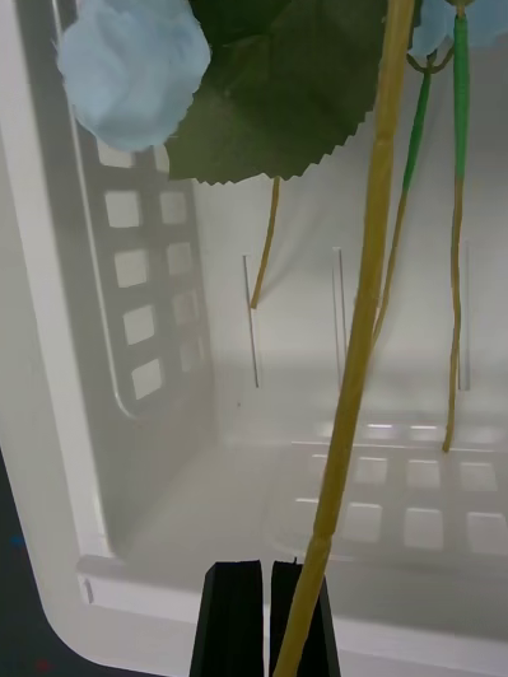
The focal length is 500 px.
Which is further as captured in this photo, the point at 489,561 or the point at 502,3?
the point at 489,561

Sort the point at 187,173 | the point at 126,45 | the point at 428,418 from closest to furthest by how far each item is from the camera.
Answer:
the point at 126,45 → the point at 187,173 → the point at 428,418

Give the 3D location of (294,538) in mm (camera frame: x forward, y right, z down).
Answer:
(214, 17, 86)

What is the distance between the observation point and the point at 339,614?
6.88 inches

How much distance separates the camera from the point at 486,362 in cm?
24.3

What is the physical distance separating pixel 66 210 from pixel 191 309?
99mm

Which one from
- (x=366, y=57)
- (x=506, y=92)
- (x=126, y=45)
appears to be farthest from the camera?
(x=506, y=92)

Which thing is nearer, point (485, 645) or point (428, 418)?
point (485, 645)

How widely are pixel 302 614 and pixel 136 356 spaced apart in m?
0.165

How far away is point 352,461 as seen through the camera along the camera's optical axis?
26.3 cm

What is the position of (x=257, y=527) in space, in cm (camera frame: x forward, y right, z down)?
(22.4, 0.2, 8.4)

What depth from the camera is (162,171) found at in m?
0.246

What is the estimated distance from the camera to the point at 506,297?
0.764 feet

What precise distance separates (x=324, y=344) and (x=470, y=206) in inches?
3.87

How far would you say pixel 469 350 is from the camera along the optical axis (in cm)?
24.4

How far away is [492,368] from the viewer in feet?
0.795

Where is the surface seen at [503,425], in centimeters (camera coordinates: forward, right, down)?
(24.6, 12.5, 4.4)

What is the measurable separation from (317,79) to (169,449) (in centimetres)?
18.1

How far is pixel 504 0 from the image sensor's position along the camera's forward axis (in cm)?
13.3

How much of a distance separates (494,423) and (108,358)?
0.188 m

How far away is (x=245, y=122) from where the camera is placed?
156 mm

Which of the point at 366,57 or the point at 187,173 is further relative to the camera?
the point at 187,173

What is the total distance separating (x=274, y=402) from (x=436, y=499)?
0.098 meters
